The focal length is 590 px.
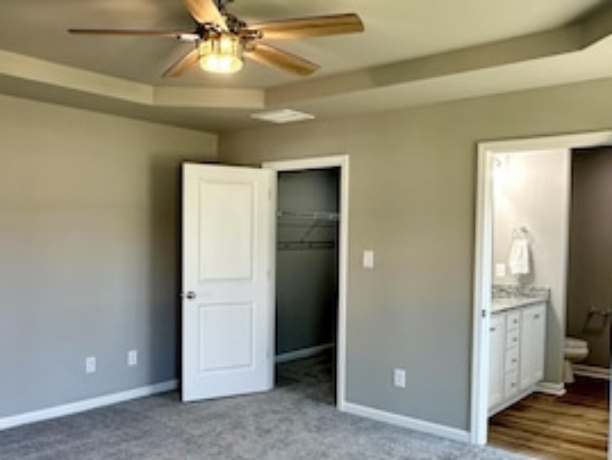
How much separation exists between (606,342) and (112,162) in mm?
5155

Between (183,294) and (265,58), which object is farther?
(183,294)

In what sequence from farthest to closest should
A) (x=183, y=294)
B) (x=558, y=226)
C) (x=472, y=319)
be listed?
(x=558, y=226)
(x=183, y=294)
(x=472, y=319)

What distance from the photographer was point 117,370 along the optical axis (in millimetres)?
4814

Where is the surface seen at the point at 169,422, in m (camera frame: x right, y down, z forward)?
(-1.04, 1.45, 4.28)

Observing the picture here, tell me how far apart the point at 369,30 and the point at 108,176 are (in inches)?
102

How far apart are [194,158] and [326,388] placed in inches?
96.7

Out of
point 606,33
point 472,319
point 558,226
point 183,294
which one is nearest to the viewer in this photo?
point 606,33

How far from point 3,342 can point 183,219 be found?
163cm

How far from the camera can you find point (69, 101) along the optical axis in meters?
4.30

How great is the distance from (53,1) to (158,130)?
2416 millimetres

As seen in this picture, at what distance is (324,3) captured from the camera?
2848mm

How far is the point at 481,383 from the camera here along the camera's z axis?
4.02 m

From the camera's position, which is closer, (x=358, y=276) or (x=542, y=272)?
(x=358, y=276)

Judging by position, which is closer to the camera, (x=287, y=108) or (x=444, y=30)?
(x=444, y=30)

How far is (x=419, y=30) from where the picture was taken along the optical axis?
3.22 meters

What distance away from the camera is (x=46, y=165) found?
14.3ft

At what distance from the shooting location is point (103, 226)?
474cm

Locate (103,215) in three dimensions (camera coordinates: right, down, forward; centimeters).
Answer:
(-168, -11, 474)

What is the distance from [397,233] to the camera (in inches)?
177

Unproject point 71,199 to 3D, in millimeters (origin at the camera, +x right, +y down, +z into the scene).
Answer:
(-1851, -227, 4521)

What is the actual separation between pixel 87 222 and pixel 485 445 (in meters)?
3.40

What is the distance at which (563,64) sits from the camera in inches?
132
